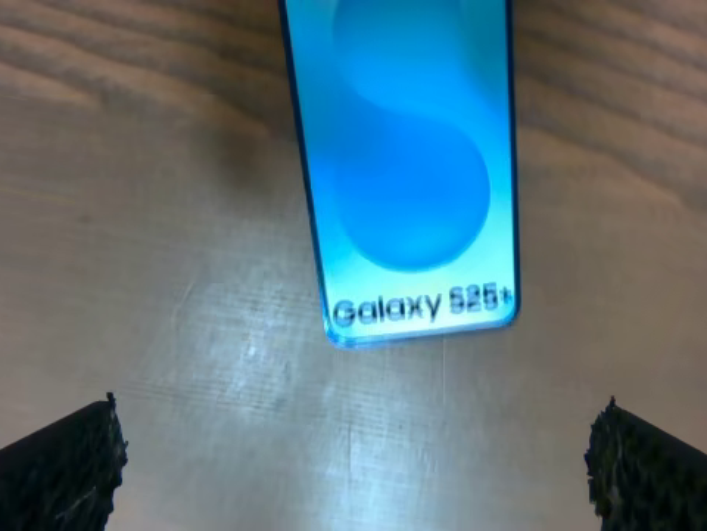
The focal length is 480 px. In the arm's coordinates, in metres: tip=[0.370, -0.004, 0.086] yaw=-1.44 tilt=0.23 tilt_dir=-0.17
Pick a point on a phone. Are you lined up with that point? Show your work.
Phone: pixel (402, 64)
Where the gripper would land: (343, 303)
Gap right in the picture: about 0.020 m
Gap up in the picture: about 0.083 m
Picture right, in the arm's axes = (cos(yaw), sin(yaw)) = (cos(-1.44), sin(-1.44)) = (0.130, -0.991)
Picture up, in the arm's axes = (-sin(yaw), cos(yaw)) = (0.991, 0.130)
Move = gap right * picture right + gap up * picture up = 0.020 * (0.130, -0.991) + 0.083 * (0.991, 0.130) = (0.085, -0.009) m
Goal = tip + move = (0.370, -0.004) + (0.085, -0.009) = (0.455, -0.013) m
Distance to move = sqrt(0.085^2 + (-0.009)^2) = 0.085 m
Lined up (within 0.02 m)? 0.085 >= 0.02, so no
